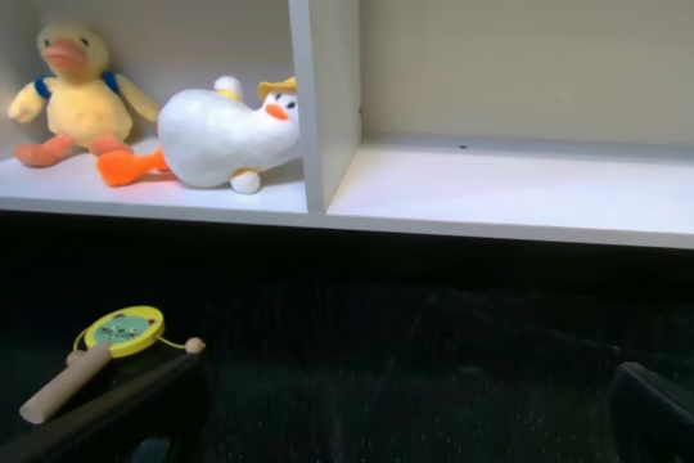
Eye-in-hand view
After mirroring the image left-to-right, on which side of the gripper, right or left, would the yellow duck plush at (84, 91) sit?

right

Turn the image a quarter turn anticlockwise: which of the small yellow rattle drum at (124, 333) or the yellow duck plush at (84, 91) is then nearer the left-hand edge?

the yellow duck plush

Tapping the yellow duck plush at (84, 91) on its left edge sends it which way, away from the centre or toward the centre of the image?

toward the centre

